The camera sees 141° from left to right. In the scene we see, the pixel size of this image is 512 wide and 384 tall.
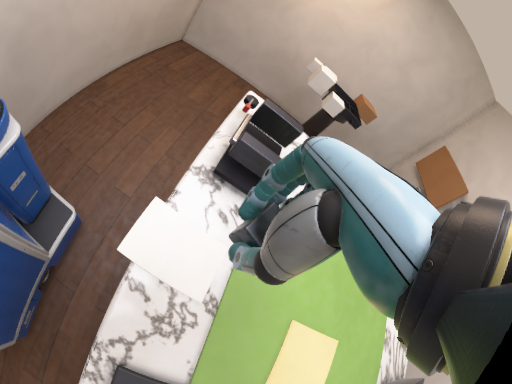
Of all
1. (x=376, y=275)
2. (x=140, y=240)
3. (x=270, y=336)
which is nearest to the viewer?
(x=376, y=275)

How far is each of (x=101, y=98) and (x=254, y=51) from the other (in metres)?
1.556

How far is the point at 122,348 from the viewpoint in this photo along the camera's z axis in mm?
223

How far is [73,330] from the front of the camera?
1.794ft

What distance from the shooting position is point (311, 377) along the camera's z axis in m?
0.359

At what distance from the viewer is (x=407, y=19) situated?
107.9 cm

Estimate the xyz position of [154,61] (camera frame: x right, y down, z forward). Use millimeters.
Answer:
(-940, -1209, 1512)

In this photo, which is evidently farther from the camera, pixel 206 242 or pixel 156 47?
pixel 156 47

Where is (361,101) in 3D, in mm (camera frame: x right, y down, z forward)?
(904, -775, 1516)

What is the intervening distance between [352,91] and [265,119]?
1901 millimetres

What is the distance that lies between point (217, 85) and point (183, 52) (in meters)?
0.602

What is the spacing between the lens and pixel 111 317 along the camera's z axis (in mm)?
239

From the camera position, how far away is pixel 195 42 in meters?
1.892

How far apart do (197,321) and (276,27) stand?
7.449 ft

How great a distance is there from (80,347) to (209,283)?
3.059 feet

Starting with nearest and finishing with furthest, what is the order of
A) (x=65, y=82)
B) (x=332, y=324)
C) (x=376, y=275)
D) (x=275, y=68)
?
(x=376, y=275) < (x=332, y=324) < (x=65, y=82) < (x=275, y=68)

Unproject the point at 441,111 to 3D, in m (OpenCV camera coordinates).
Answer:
(2.101, -0.912, 1.574)

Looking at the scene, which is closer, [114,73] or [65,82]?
[65,82]

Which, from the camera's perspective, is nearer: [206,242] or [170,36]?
[206,242]

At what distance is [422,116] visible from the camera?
5.685ft

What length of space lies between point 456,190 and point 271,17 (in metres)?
2.419

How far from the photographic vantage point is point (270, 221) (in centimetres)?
19.4

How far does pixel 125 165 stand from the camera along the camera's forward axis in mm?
1054
